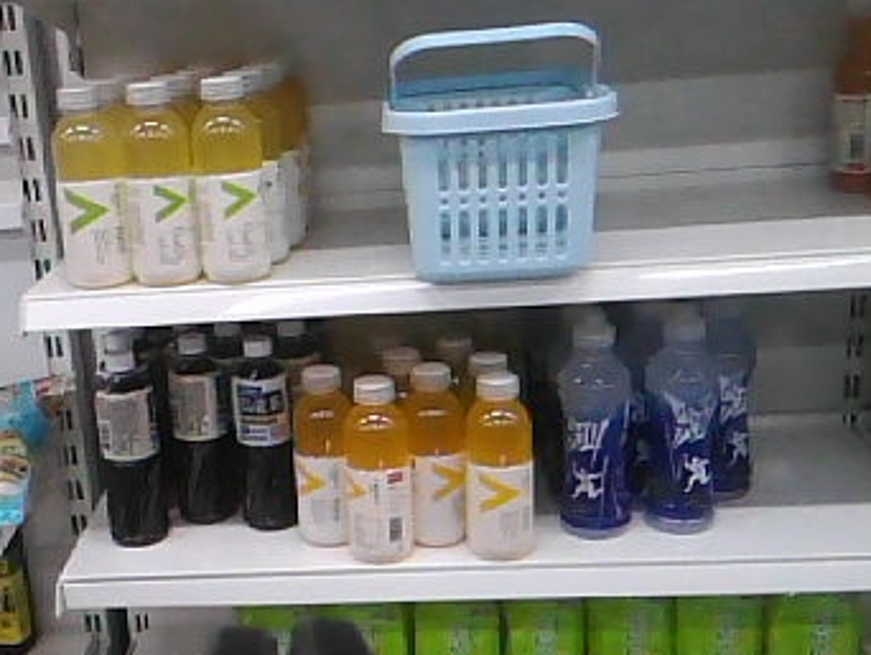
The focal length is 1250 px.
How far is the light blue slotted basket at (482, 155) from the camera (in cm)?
103.6
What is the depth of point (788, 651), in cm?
139.7
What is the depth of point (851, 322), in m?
1.476
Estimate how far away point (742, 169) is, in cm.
141.2
